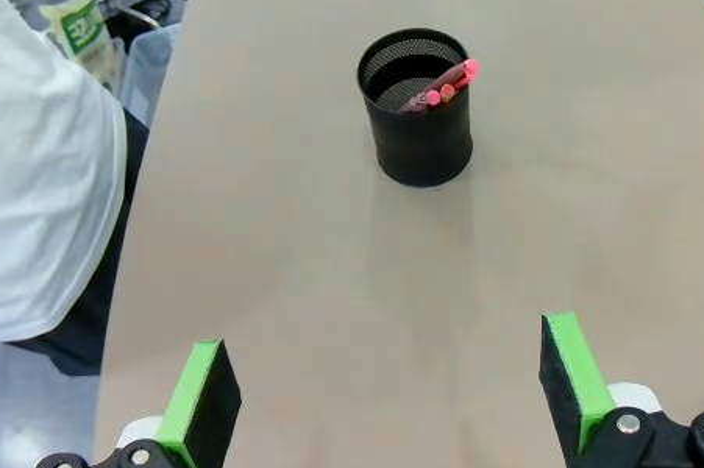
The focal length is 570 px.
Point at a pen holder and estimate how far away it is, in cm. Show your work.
Position in the image: (422, 147)
Edge pixels: (410, 30), (419, 186)
Span in pixels = sqrt((419 - 410)^2 + (186 - 30)^2) = 156 px
Actual span ≈ 12.4 cm
Depth = focal length * actual span / span in pixels = 570 * 12.4 / 156 = 45.3 cm
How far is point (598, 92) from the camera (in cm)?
48.3
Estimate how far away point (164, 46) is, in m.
1.778
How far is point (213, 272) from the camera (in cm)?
45.3
